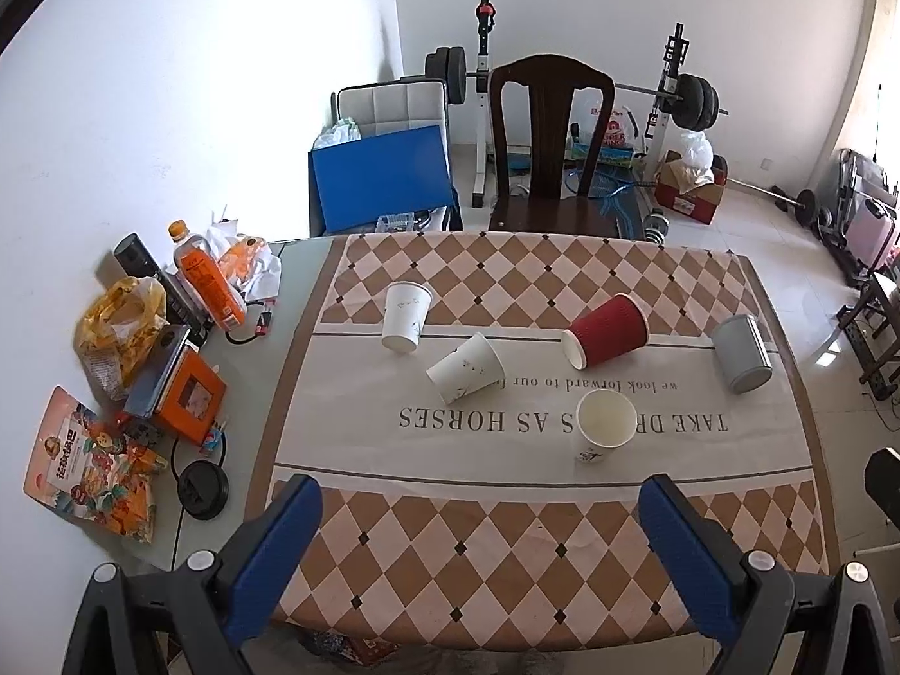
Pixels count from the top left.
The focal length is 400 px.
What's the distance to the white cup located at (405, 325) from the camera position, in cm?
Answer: 56.0 cm.
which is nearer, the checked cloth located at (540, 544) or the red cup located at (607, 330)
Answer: The checked cloth.
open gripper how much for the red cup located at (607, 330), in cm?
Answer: 7.7 cm.
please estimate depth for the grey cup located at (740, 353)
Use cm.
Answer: 51.2 cm.
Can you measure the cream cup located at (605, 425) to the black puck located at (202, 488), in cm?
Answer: 55.6 cm.
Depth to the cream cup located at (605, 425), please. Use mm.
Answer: 442 mm.
